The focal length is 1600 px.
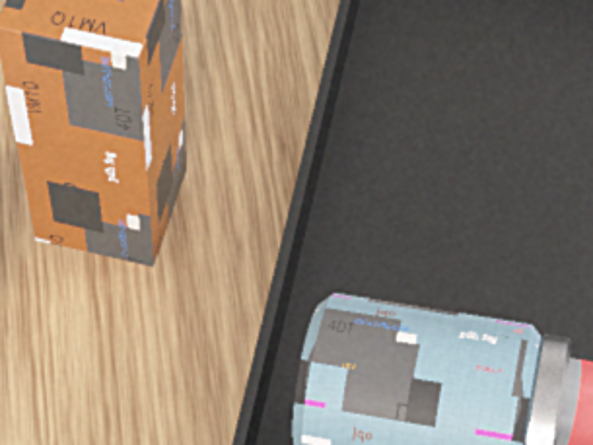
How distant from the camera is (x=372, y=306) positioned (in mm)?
763

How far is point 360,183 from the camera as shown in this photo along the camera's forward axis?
3.075 feet

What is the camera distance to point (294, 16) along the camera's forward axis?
3.298ft

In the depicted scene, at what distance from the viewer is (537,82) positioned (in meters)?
0.98

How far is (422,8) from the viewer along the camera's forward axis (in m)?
1.01

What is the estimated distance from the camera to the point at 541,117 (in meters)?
0.97

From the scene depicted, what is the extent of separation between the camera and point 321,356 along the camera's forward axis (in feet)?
2.43

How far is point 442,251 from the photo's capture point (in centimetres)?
91.5
